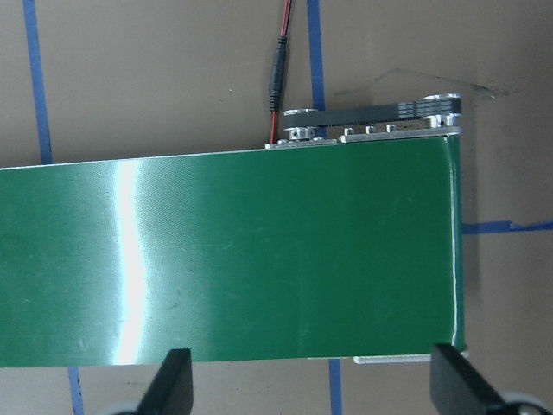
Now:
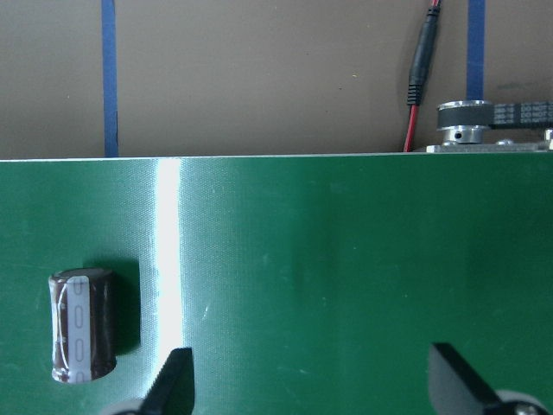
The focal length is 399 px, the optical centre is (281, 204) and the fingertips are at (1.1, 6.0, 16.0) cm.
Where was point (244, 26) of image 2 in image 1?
[143, 53]
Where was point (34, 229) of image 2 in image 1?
out of view
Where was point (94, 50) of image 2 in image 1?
[25, 77]
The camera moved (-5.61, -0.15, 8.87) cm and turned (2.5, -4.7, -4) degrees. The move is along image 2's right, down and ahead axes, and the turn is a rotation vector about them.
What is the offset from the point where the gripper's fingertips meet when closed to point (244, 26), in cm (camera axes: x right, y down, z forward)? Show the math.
Same point in image 1: (143, 53)
Lens distortion: small
Corrected for the turn = (143, 53) rotated by (-2.5, 4.7, 4) degrees = (190, 68)
Parallax in x = 190 - 244 = -54 px
Pixels from centre = 190 - 281 = -91 px
Depth = (focal length * move right - pixels from centre * move ahead) / parallax = (399 * (-5.61) - (-91) * 8.87) / (-54) = (-2238.39 - (-807.17)) / (-54) = -1431.22 / (-54) = 26.5 cm
Right of the camera = (x - centre x) * depth / focal length = (244 - 281) * 26.5 / 399 = -2.5 cm
Down from the camera = (y - centre y) * depth / focal length = (26 - 204) * 26.5 / 399 = -11.8 cm
Offset = (right, down, depth) - fingertips = (-2.5, -11.8, 26.5) - (1.1, 6.0, 16.0) = (-3.6, -17.8, 10.5) cm
Is that point where the fingertips would close? no
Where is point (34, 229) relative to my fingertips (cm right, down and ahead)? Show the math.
Same point in image 1: out of view, so can't triangulate
Estimated depth ~ 22.3 cm
Right of the camera = (x - centre x) * depth / focal length = (34 - 281) * 22.3 / 399 = -13.8 cm
Down from the camera = (y - centre y) * depth / focal length = (229 - 204) * 22.3 / 399 = 1.4 cm
Offset = (right, down, depth) - fingertips = (-13.8, 1.4, 22.3) - (1.1, 6.0, 16.0) = (-14.9, -4.6, 6.3) cm
Is that point where the fingertips would close? no
